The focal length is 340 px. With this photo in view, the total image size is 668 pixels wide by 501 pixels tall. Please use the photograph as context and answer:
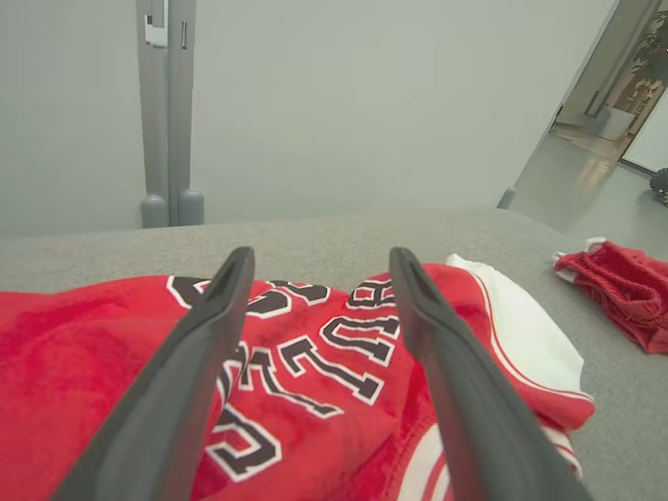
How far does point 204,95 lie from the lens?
1.668 ft

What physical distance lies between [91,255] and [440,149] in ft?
2.55

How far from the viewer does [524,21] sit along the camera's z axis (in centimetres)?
72.5

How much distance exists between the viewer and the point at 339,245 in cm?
33.7

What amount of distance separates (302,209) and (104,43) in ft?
1.44

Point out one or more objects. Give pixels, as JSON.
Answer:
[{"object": "jersey", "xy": [5, 361]}]

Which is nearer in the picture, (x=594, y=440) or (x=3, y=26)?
(x=594, y=440)

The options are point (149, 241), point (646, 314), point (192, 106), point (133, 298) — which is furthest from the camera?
point (192, 106)

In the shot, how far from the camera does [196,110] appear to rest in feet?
1.69

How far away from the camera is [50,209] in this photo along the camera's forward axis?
0.48 metres

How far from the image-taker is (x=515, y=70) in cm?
79.7

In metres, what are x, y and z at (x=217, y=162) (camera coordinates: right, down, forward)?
(-0.205, -0.156, 0.583)

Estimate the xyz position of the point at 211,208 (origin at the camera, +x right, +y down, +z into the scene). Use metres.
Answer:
(-0.232, -0.080, 0.628)

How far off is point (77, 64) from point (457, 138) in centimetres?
76.6

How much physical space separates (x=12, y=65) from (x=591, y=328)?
0.70 m

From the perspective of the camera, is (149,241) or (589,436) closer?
(589,436)

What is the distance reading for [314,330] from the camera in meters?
0.20

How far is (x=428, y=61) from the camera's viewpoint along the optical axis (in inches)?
26.45
